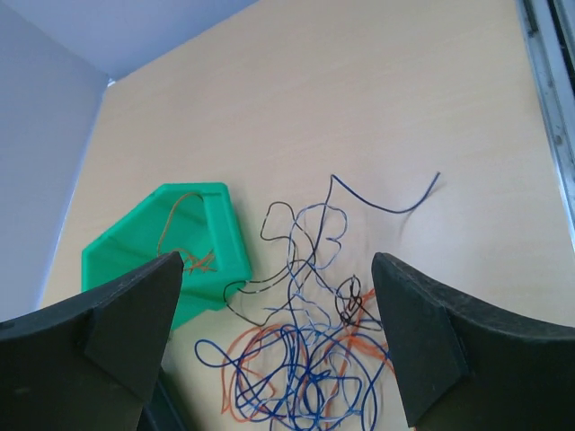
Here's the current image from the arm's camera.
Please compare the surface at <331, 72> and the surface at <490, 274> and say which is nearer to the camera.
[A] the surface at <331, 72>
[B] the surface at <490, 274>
[B]
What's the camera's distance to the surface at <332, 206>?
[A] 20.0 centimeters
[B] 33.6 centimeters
[B]
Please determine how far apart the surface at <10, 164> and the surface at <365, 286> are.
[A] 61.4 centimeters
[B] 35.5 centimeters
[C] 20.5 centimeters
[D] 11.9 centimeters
[A]
